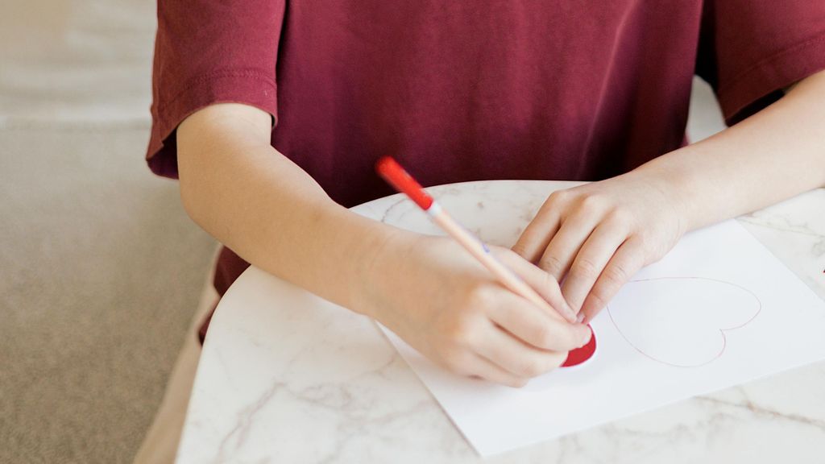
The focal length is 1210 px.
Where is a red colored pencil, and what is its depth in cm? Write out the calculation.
Pixel: (462, 235)
Endpoints: (379, 161), (575, 321)
Span in the image = sqrt((575 - 379)^2 + (321 - 161)^2) = 253 px
Physical span: about 14.0 cm
Depth = focal length * physical span / span in the image = 1210 * 14.0 / 253 = 67.0 cm
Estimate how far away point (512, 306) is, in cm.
70.0
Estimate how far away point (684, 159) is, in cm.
87.6
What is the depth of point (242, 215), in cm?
81.5
